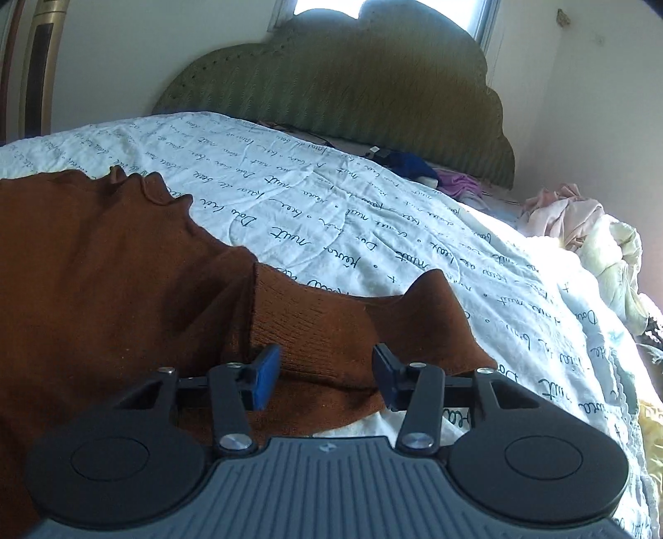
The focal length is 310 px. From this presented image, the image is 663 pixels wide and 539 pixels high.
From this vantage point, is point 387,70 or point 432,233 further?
point 387,70

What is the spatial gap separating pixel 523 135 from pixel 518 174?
29.2 centimetres

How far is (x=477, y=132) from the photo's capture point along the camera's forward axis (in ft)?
4.871

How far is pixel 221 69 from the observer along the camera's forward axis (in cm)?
89.6

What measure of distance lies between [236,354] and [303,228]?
219mm

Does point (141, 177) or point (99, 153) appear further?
point (99, 153)

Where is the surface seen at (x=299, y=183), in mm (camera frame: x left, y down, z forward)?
(44, -145, 466)

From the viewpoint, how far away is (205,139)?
52.8cm

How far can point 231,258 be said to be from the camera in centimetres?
23.4

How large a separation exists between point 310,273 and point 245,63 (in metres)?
1.047

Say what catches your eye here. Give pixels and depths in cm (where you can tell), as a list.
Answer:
- white quilt (373, 232): 38.9 cm
- tall gold-framed stand (37, 66)
- green headboard (352, 83): 110.4 cm

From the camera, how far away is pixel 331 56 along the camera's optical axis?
3.281 ft

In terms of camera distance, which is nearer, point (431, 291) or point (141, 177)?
point (431, 291)

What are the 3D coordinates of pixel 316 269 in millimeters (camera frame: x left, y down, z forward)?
(11, -7, 284)

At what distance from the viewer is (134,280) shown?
0.197m

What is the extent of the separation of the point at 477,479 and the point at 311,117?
51.17 inches

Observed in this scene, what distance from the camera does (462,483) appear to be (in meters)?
0.042

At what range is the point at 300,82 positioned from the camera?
1.031 m
